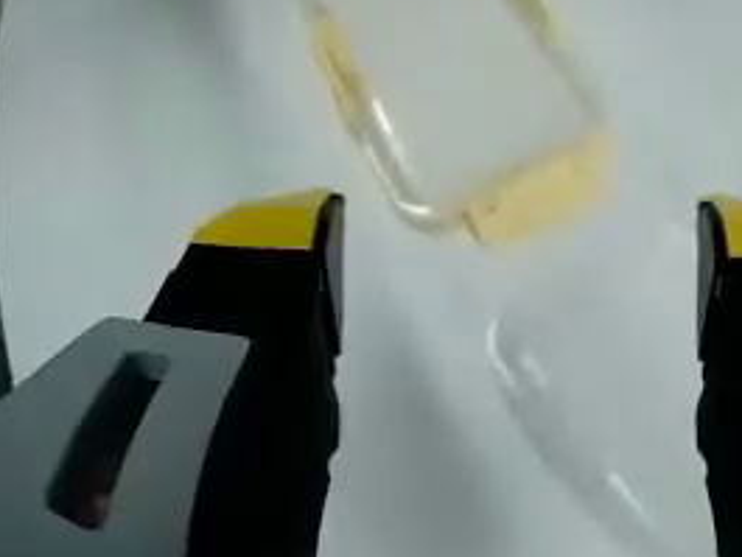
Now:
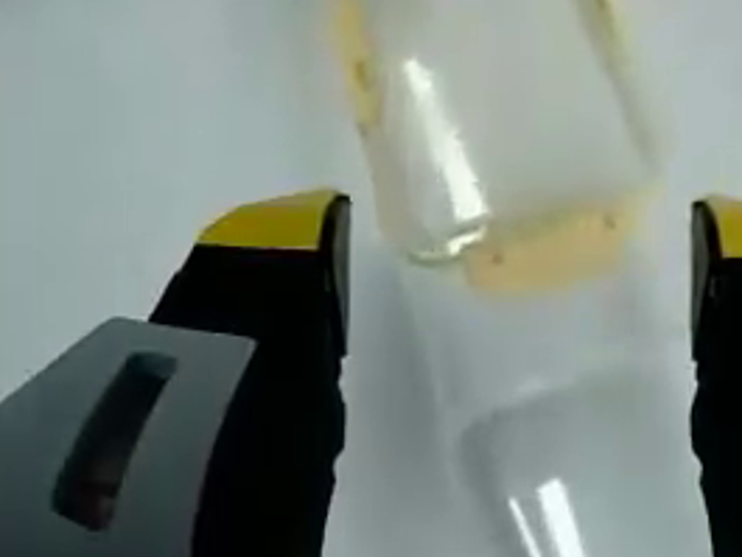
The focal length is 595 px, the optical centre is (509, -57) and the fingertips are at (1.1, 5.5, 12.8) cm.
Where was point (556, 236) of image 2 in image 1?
[529, 180]
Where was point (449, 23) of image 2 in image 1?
[401, 42]
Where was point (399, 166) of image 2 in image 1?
[386, 155]
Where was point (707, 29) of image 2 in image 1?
[623, 10]
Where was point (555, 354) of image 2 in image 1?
[551, 283]
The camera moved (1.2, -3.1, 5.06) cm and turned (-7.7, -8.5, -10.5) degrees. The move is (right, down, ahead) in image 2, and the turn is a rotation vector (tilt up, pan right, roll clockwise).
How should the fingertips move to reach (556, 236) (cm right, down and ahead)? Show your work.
Match in image 1: (529, 180)
Lens distortion: large, but it mostly cancels out here
Without the rotation = (529, 180) rotated by (7.7, 8.5, 10.5) degrees = (580, 101)
Parallax in y = 101 − 236 = -135 px
Pixels from centre = 101 − (-57) = 158 px
Depth = (focal length × move down − pixels from centre × move ahead) / parallax = (595 × (-3.1) − 158 × 5.06) / (-135) = (-1844.5 − 799.48) / (-135) = -2643.98 / (-135) = 19.6 cm
Right of the camera ≈ 1.7 cm
Down from the camera ≈ 10.6 cm
From the fingertips = (right, down, depth) − fingertips = (1.7, 10.6, 19.6) − (1.1, 5.5, 12.8) = (0.6, 5.1, 6.8) cm
Between the fingers? no
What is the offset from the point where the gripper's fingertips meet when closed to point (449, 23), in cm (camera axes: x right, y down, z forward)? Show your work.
Match in image 1: (401, 42)
Lens distortion: small
Without the rotation = (401, 42) rotated by (7.7, 8.5, 10.5) degrees = (482, -52)
Parallax in y = -52 − 23 = -75 px
Pixels from centre = -52 − (-57) = 5 px
Depth = (focal length × move down − pixels from centre × move ahead) / parallax = (595 × (-3.1) − 5 × 5.06) / (-75) = (-1844.5 − 25.3) / (-75) = -1869.8 / (-75) = 24.9 cm
Right of the camera = (x − centre x) × depth / focal length = (449 − 509) × 24.9 / 595 = -2.5 cm
Down from the camera = (y − centre y) × depth / focal length = (23 − (-57)) × 24.9 / 595 = 3.3 cm
From the fingertips = (right, down, depth) − fingertips = (-2.5, 3.3, 24.9) − (1.1, 5.5, 12.8) = (-3.6, -2.2, 12.1) cm
Between the fingers? no
